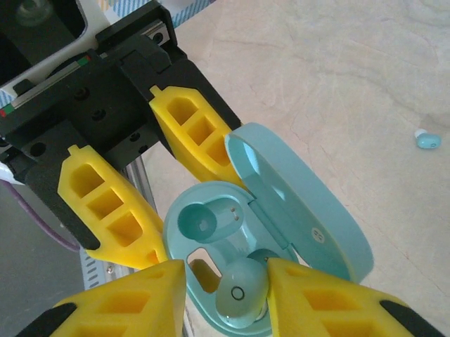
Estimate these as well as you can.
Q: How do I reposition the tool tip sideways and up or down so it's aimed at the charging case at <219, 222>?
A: The move is 0.2 centimetres to the left and 0.5 centimetres up.
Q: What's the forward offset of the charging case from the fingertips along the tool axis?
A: Roughly 2.1 centimetres ahead of the tips.
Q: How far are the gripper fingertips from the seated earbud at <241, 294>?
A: My estimate: 1.2 centimetres.
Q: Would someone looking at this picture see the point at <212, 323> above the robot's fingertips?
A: No.
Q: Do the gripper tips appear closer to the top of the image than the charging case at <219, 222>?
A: No.
